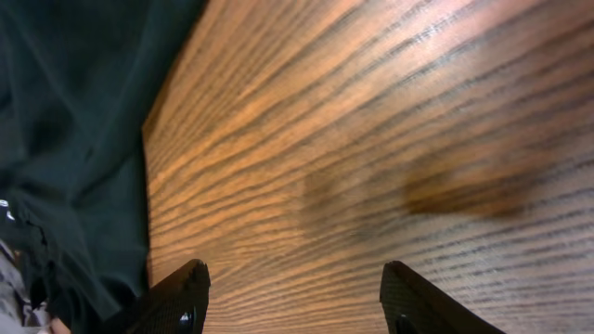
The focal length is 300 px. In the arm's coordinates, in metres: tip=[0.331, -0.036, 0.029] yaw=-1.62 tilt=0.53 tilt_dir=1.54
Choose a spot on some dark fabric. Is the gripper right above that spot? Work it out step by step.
Dark fabric: at (89, 50)
Where the gripper would land: (342, 215)
Gap right in the image ≈ -0.148 m
Gap up in the image ≈ 0.061 m
Image right, in the arm's axes = (cos(yaw), sin(yaw)) = (cos(-1.62), sin(-1.62)) = (-0.049, -0.999)
Image up, in the arm's axes = (-sin(yaw), cos(yaw)) = (0.999, -0.049)
Move = gap right · image right + gap up · image up = -0.148 · (-0.049, -0.999) + 0.061 · (0.999, -0.049) = (0.068, 0.145) m
New position = tip + move = (0.331, -0.036) + (0.068, 0.145) = (0.399, 0.109) m
Length of the move = √(0.068² + 0.145²) = 0.160 m
Lined up (within 0.02 m)? 0.160 ≥ 0.02, so no
